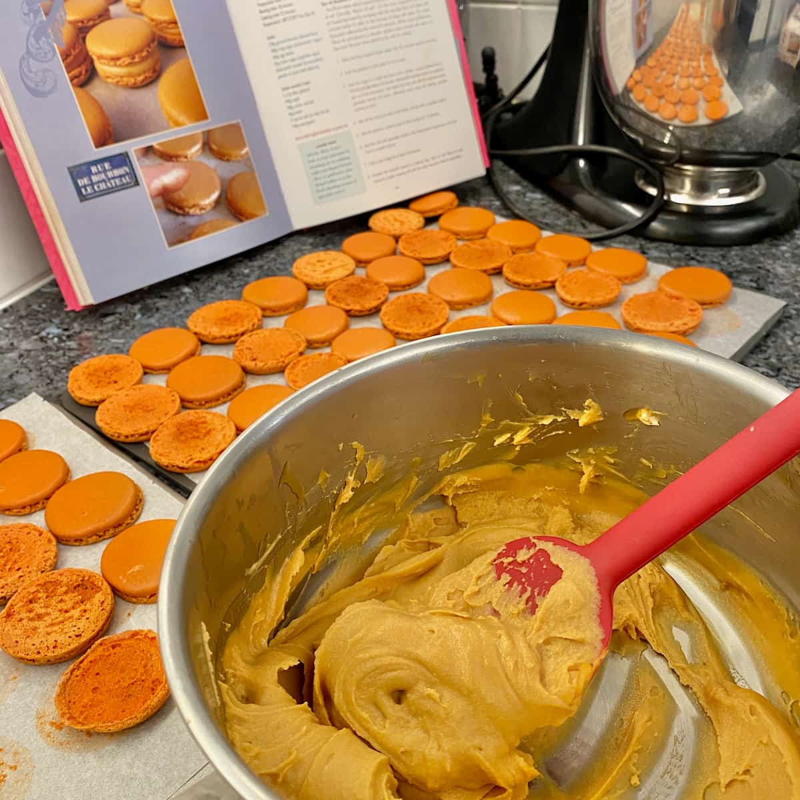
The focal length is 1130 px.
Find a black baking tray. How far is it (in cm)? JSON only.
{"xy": [127, 448], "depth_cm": 55.3}
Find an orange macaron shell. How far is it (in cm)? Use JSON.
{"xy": [113, 684], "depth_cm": 45.0}
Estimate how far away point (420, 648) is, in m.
0.413
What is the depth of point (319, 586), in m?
0.472
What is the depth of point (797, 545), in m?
0.435
